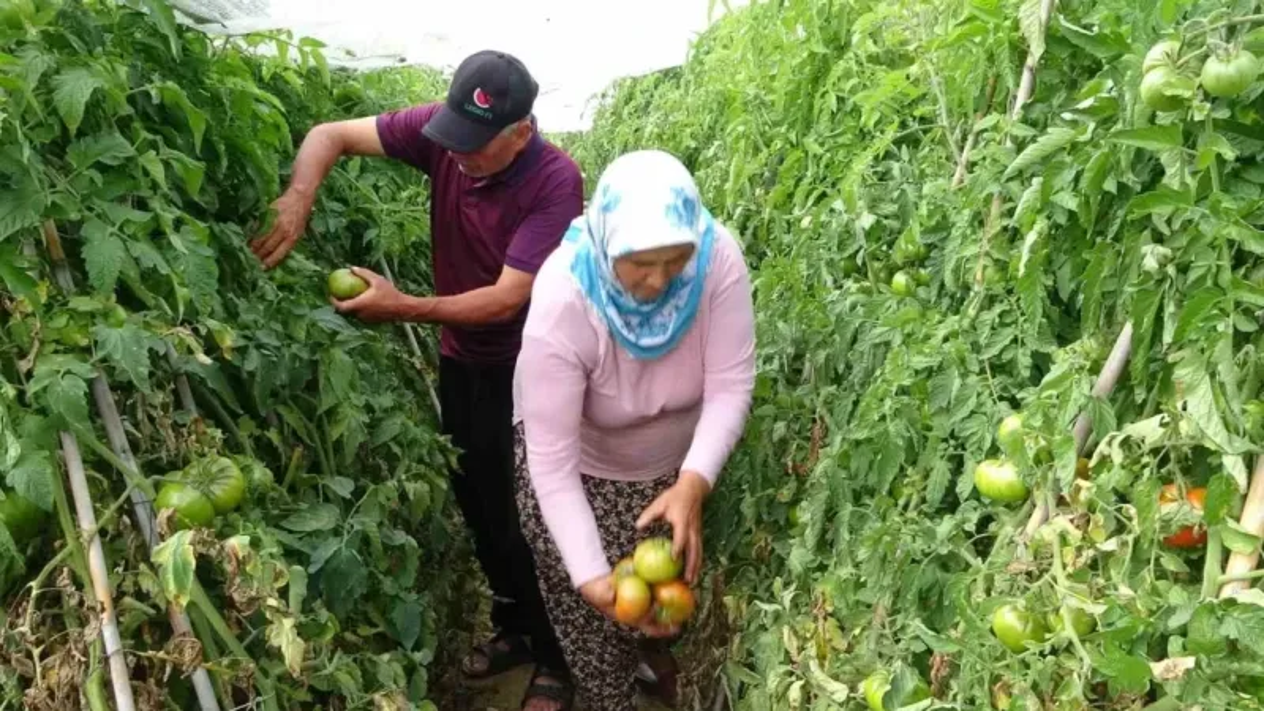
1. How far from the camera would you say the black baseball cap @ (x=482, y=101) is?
Looks like 3.438 metres.
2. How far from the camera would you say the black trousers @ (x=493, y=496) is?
Looks like 4.002 metres.
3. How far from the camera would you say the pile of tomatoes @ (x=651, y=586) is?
Looks like 3.061 metres.
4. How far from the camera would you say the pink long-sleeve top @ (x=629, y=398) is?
Looks like 3.107 metres.
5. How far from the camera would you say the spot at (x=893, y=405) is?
Looks like 2.886 metres.
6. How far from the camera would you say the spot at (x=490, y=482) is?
Looks like 4.000 metres.
